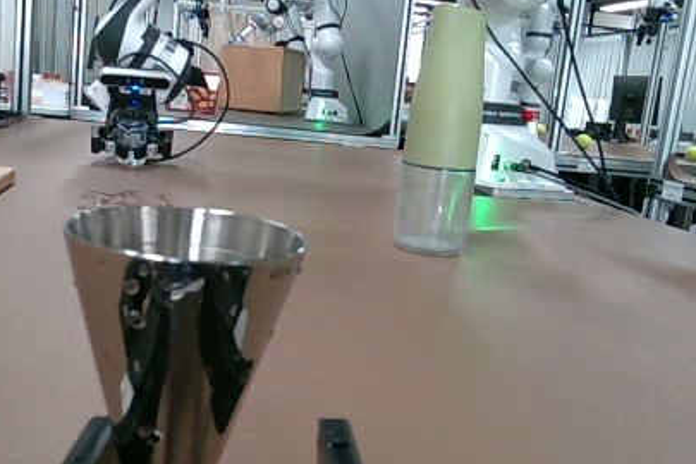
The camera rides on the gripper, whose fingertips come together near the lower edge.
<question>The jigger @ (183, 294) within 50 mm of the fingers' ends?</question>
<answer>No.</answer>
